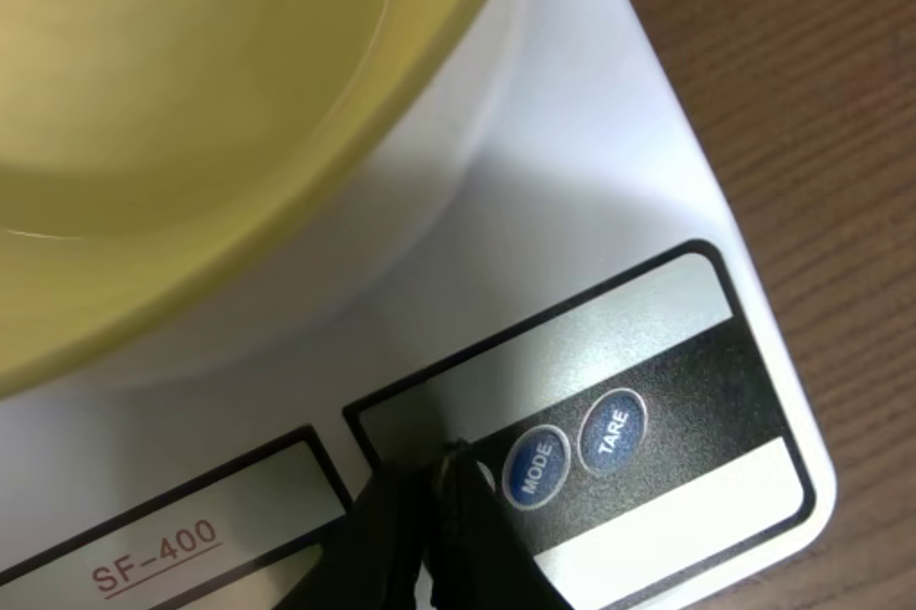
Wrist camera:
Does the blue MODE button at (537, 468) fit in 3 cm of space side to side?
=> Yep.
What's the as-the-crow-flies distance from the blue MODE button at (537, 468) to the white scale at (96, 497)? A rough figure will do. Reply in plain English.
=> The distance from the blue MODE button at (537, 468) to the white scale at (96, 497) is 7 cm.
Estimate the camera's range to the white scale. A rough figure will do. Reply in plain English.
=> The z-distance from the camera to the white scale is 10 cm.
